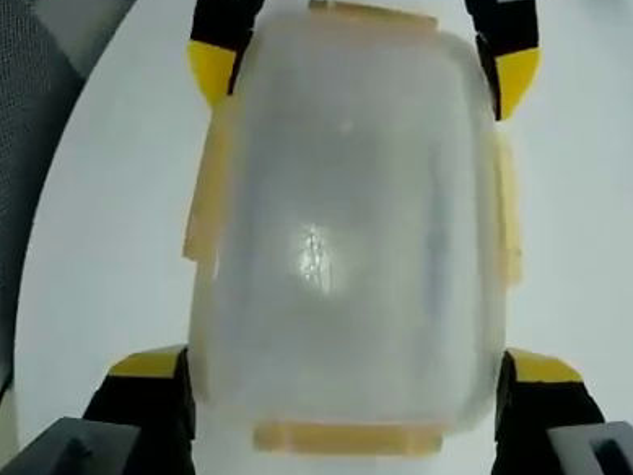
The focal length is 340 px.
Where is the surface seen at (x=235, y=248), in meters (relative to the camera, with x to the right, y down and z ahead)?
(-0.034, 0.005, 0.144)

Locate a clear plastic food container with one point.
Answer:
(347, 246)

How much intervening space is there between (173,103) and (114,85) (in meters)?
0.058

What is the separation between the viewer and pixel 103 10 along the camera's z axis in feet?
0.726

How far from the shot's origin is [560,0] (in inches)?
9.79

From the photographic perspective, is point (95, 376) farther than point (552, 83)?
No

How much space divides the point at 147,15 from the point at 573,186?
0.362 m

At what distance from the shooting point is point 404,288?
0.141 meters

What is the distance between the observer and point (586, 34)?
9.40 inches

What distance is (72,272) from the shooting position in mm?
175

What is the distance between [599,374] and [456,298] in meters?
0.163

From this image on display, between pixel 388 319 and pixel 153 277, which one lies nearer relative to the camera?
pixel 388 319

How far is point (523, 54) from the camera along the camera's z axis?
0.334 feet

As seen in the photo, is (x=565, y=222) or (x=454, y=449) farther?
(x=565, y=222)

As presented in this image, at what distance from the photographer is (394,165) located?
0.486 feet

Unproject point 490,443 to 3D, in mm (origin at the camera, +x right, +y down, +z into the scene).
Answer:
(102, 129, 163)

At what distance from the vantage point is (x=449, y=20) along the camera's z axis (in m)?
0.224

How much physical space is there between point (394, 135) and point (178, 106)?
0.461 ft
